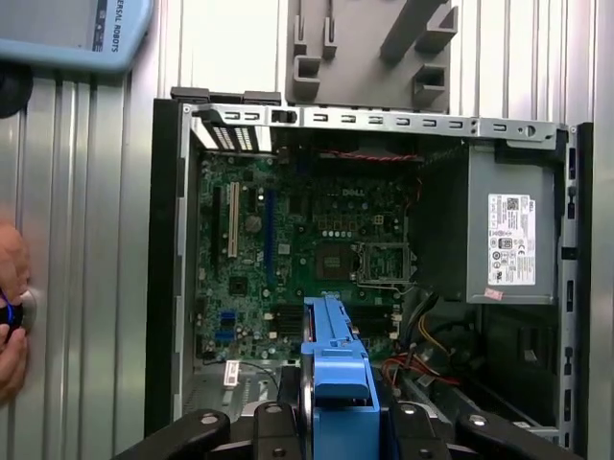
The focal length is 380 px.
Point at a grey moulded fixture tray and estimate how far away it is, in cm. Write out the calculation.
Pixel: (359, 53)
Edges: (288, 53), (449, 56)
Apparent span = √((449 - 288)² + (56 - 53)²) = 161 px
Real span ≈ 20.7 cm
Depth = focal length · real span / apparent span = 380 · 20.7 / 161 = 48.9 cm
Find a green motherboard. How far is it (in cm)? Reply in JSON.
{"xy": [291, 230], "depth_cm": 45.2}
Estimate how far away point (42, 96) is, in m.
0.447
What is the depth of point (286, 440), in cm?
9.1
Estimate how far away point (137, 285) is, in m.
0.455
